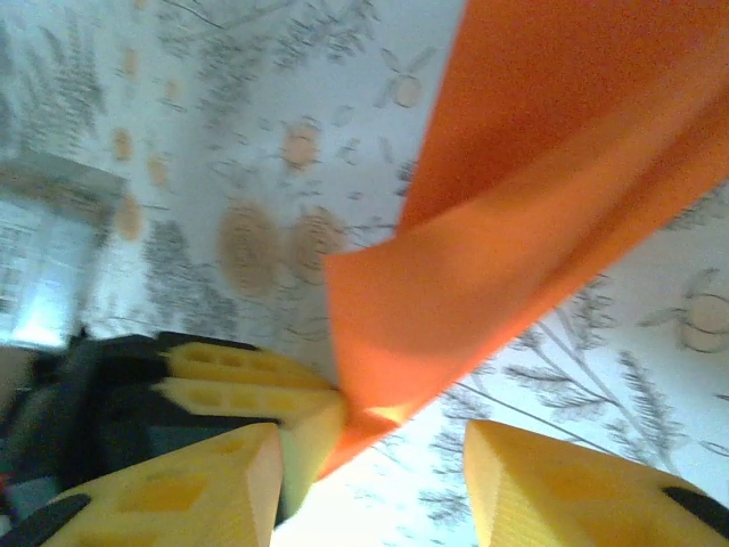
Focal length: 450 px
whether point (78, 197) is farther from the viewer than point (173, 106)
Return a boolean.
false
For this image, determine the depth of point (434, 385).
14.1 centimeters
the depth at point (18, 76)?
32.2 centimeters
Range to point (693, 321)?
10.1 centimeters
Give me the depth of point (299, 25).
15.8 centimeters
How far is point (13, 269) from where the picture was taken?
10.0 centimeters
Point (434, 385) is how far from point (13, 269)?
11.6 centimeters
